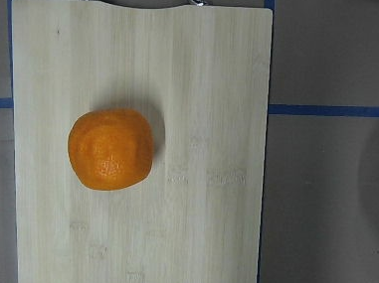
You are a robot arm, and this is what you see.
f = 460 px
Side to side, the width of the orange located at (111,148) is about 7.4 centimetres.
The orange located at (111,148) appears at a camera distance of 38.0 centimetres.
